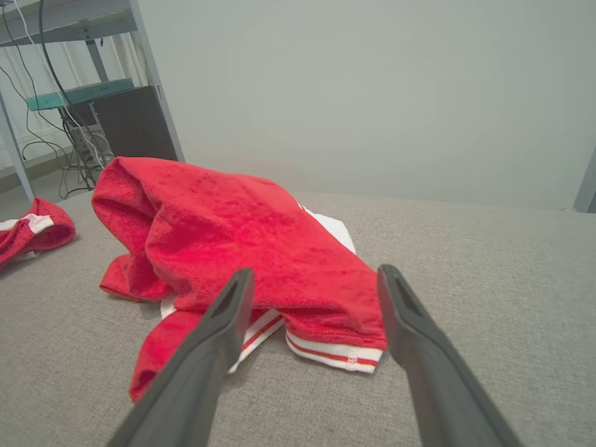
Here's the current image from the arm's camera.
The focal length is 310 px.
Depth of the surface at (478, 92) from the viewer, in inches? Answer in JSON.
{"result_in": 21}
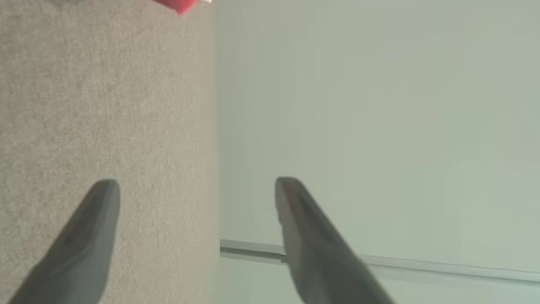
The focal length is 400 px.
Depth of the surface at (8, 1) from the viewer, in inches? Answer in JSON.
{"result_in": 4}
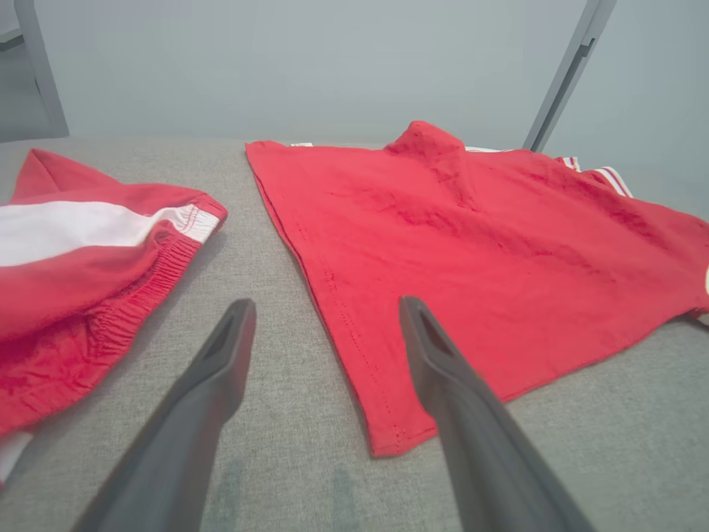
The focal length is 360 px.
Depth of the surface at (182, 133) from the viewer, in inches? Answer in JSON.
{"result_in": 26}
